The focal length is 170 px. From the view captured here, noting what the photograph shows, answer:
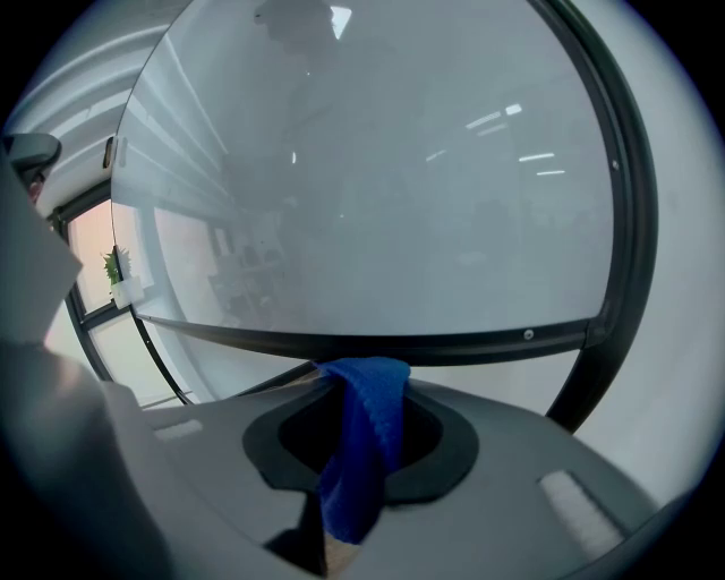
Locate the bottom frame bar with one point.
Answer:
(374, 343)

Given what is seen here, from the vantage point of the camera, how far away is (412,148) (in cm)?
6.1

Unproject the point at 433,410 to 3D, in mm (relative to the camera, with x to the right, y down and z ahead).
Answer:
(30, 53, 61)

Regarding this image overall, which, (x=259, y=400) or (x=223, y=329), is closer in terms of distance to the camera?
(x=259, y=400)

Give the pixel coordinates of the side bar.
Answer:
[634, 204]

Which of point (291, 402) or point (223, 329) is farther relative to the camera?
point (223, 329)

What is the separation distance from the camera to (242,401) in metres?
0.057

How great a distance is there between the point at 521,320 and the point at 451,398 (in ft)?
0.185

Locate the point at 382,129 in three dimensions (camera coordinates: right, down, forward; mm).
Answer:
(9, -72, 60)

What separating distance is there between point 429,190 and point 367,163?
0.031 metres

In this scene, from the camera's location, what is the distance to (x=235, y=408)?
0.167 ft

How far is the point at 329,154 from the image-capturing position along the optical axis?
0.233ft

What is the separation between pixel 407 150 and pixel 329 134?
3.9 cm

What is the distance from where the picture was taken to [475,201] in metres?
0.062

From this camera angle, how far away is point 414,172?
65mm

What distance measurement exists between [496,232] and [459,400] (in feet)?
0.259

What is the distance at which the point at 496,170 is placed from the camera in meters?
0.054

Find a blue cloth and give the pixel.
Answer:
(363,441)

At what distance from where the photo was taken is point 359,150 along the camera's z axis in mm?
67
